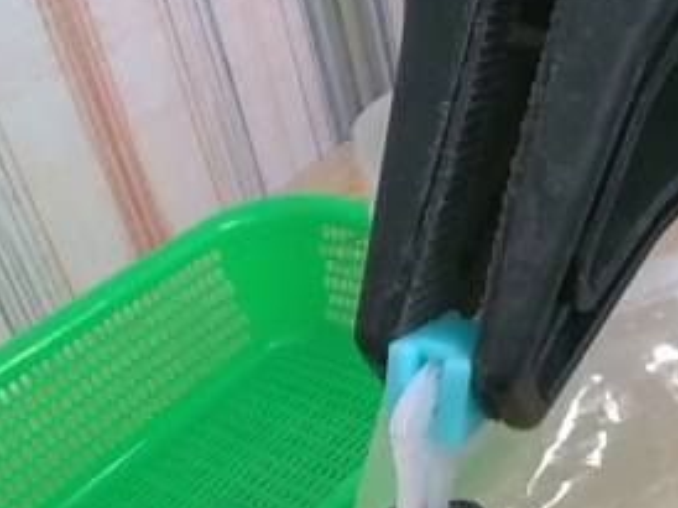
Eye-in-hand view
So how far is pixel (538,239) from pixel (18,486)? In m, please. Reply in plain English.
0.530 m or so.
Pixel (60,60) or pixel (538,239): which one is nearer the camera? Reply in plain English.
Pixel (538,239) is closer.
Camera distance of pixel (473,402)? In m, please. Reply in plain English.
About 0.094 m.
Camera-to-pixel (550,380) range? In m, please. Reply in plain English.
Somewhere near 0.097 m.
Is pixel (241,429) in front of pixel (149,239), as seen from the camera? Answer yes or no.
yes
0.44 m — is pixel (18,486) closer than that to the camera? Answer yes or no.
no
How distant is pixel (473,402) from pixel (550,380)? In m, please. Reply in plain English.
It's about 0.009 m.
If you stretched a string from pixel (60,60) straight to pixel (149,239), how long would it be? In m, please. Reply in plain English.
That's roughly 0.168 m.
